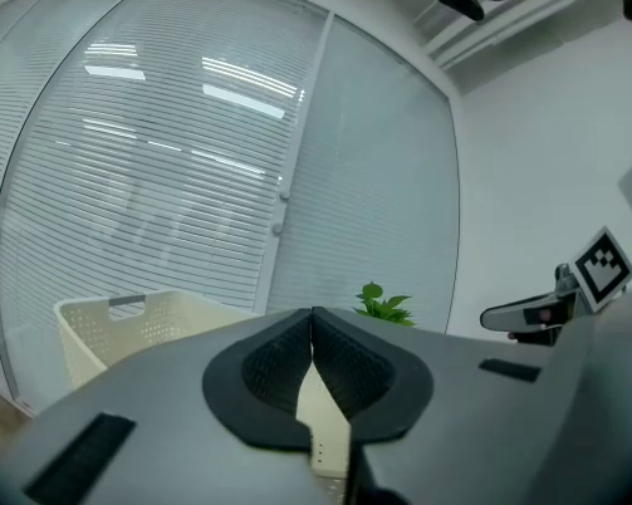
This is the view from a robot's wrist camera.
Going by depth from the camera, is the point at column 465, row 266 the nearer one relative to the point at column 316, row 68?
nope
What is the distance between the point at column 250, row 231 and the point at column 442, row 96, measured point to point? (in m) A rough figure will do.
about 1.72 m
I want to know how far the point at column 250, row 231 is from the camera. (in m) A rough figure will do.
about 0.54 m
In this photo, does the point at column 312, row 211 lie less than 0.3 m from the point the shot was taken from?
nope
